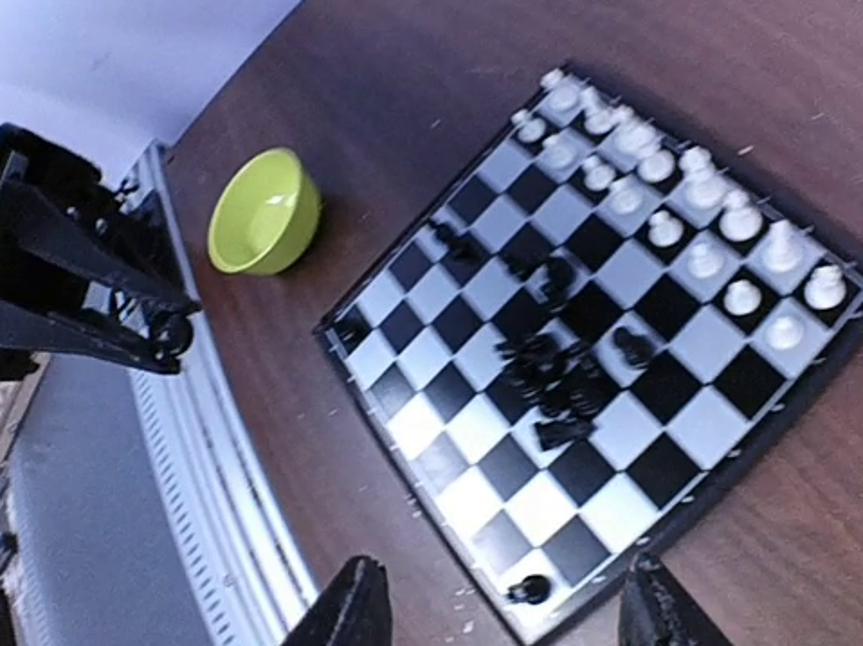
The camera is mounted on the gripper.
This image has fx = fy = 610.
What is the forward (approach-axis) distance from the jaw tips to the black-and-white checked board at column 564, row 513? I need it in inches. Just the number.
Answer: 6.5
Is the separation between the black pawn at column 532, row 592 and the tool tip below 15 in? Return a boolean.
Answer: True
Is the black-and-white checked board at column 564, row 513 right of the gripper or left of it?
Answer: right
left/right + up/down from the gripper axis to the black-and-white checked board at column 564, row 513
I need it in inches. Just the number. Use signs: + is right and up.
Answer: [1.5, -6.5]
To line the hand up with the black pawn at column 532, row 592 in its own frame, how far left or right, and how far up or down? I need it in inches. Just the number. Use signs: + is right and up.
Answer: [0.8, -7.6]
